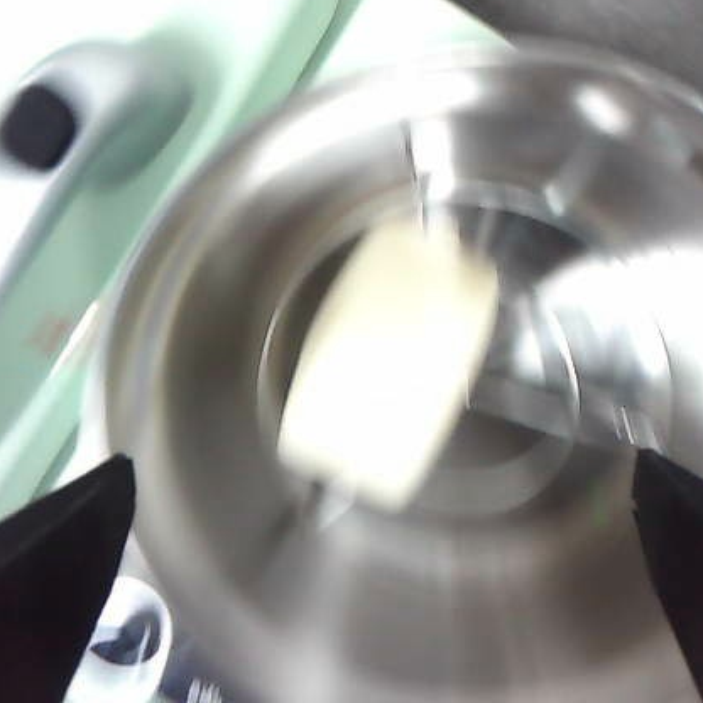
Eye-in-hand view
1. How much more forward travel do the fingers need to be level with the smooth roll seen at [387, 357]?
5 centimeters
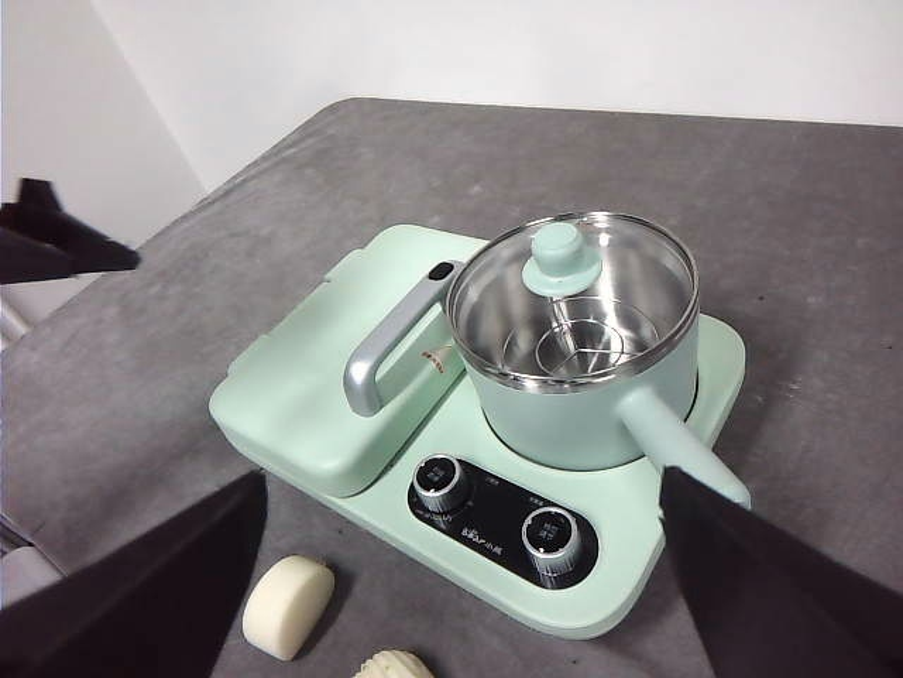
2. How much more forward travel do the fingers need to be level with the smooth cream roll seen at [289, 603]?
22 centimeters
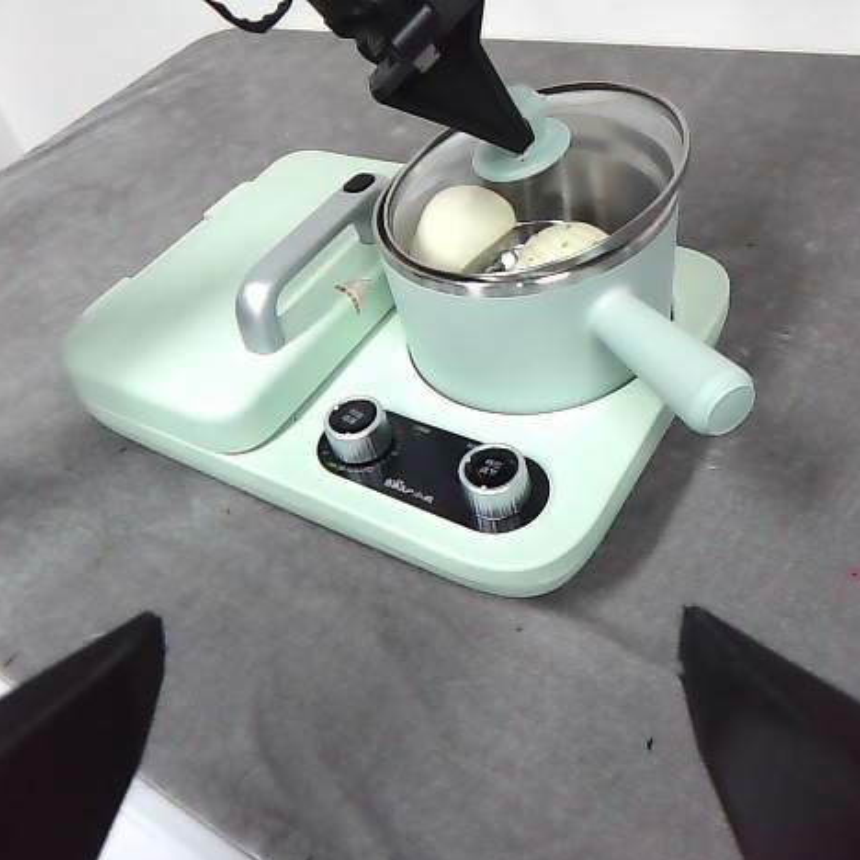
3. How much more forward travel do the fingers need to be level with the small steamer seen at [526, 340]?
29 centimeters
